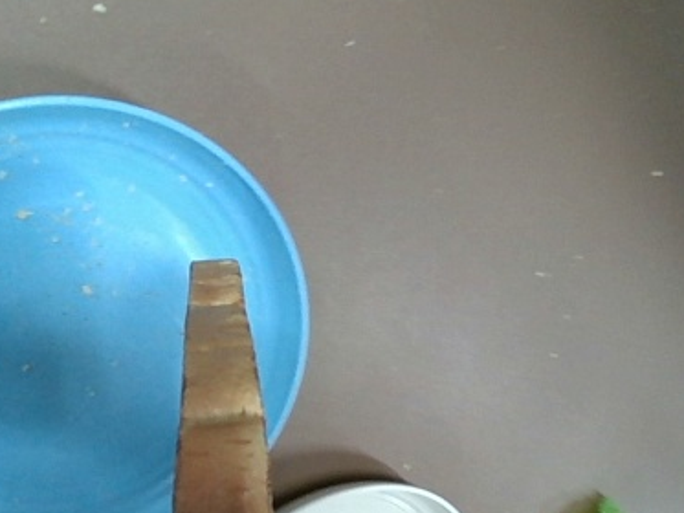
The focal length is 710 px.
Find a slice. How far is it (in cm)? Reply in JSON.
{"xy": [222, 431], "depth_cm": 13.4}
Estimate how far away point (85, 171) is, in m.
0.27
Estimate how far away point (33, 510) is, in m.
0.30
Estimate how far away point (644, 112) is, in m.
0.40
